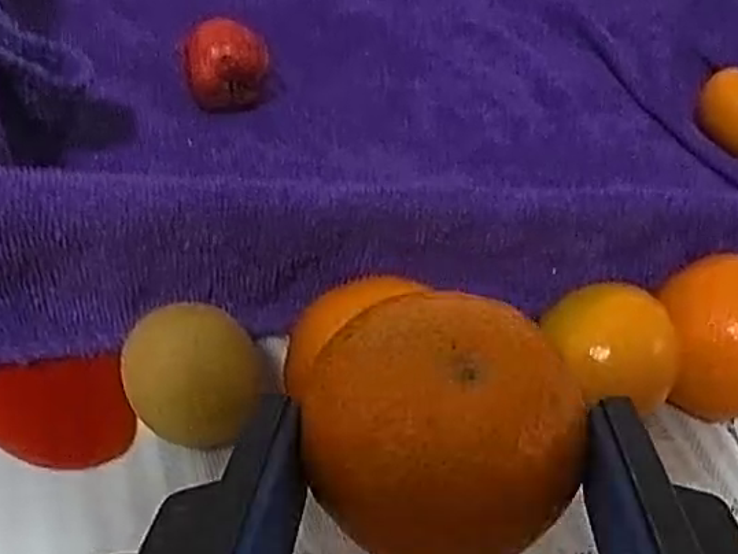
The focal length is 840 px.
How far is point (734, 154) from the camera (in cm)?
30.7
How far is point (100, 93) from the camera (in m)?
0.211
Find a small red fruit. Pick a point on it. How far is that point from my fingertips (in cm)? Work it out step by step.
Where the fingertips would meet: pixel (441, 422), depth: about 13.1 cm
Small red fruit: pixel (225, 66), depth: about 21.3 cm
Forward = object depth - fingertip depth = 21.3 - 13.1 = 8.2 cm
Right of the fingertips: about -5.6 cm
Down from the fingertips: about -7.0 cm
Total distance = sqrt(forward^2 + right^2 + down^2) = sqrt(8.2^2 + (-5.6)^2 + (-7.0)^2) = 12.1 cm
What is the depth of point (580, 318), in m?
0.183
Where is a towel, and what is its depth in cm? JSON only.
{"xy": [403, 77], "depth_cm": 27.2}
